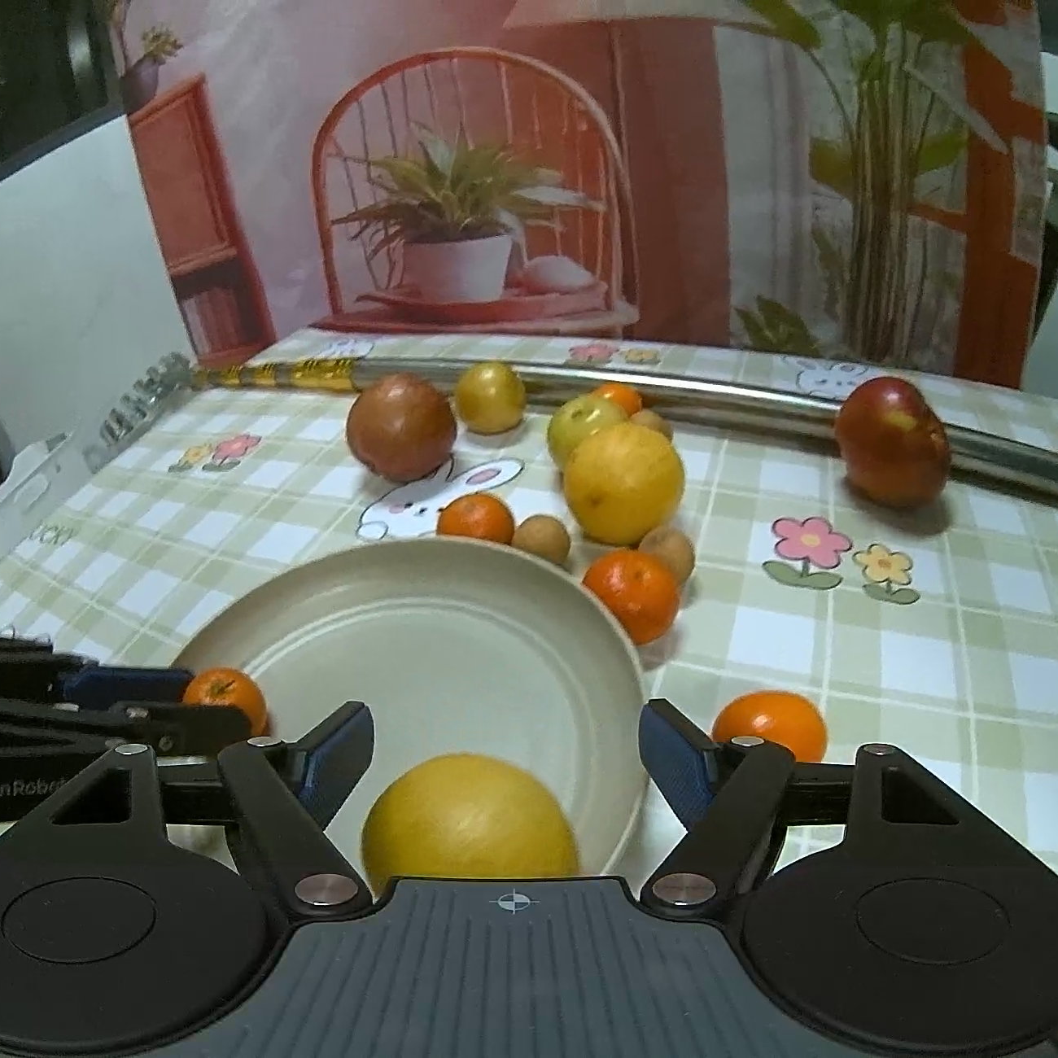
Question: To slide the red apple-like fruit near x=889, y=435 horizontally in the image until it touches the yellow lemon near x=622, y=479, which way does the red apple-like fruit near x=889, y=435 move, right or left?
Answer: left

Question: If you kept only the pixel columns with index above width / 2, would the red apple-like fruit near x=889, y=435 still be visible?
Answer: yes

